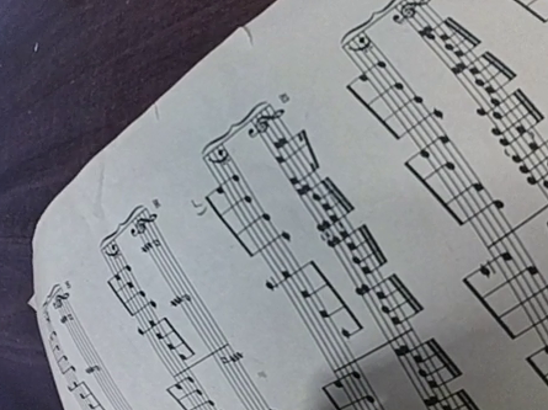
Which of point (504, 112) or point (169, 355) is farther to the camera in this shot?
point (169, 355)

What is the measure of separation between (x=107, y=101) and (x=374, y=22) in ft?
0.36

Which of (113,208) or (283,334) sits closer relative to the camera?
(283,334)

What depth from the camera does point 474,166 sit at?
0.266ft

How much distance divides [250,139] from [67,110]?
113mm

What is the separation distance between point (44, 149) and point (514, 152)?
0.20 meters

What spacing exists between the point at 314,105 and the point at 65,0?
183 millimetres

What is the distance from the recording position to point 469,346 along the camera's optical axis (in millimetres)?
79

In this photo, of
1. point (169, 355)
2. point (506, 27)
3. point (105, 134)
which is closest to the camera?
point (506, 27)

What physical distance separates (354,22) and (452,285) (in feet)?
0.22

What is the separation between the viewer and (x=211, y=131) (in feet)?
0.40

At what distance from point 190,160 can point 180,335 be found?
5.3 centimetres

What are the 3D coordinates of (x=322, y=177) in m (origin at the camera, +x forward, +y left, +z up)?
(0.101, -0.012, 0.007)

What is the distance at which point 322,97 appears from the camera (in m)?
0.10

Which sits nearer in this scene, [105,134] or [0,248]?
[105,134]

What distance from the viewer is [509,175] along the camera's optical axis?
0.08m

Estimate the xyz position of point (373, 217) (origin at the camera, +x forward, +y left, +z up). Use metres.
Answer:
(0.093, -0.023, -0.003)

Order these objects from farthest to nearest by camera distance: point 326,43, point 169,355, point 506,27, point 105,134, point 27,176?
1. point 27,176
2. point 105,134
3. point 169,355
4. point 326,43
5. point 506,27

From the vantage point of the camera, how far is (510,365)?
0.241ft

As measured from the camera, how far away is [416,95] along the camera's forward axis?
89 mm

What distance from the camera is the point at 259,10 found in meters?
0.12

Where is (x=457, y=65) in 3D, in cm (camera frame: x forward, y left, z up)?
(8.4, -4.1, 3.2)

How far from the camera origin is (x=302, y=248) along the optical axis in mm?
102
